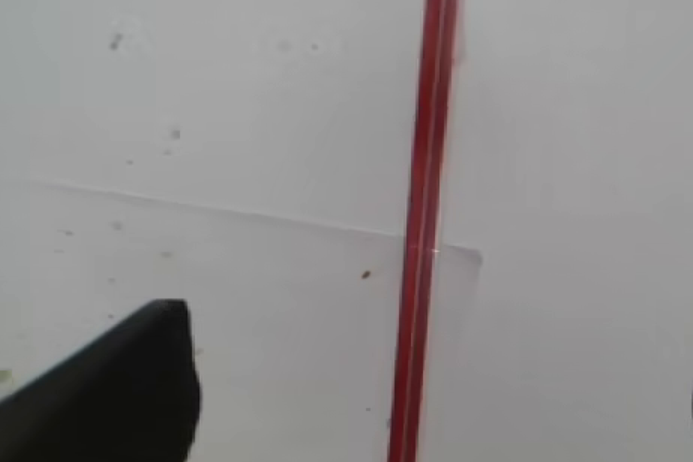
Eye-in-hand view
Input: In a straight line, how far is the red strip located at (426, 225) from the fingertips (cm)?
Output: 13.6
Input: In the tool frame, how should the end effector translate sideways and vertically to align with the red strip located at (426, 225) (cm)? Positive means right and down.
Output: -0.7, 4.2
